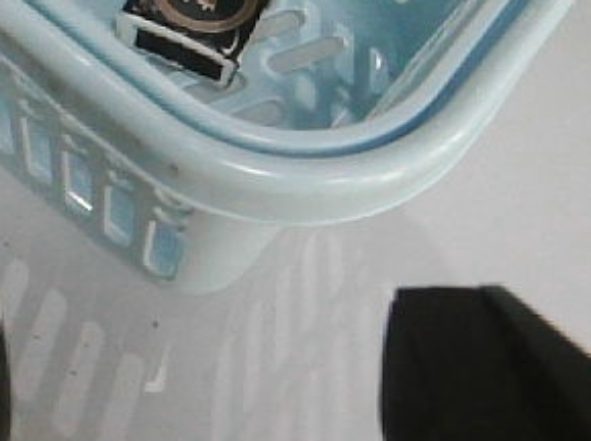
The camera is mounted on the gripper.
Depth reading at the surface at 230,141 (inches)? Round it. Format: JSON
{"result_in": 9}
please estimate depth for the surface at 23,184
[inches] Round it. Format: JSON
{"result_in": 16}
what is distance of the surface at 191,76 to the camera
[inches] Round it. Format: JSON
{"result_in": 17}
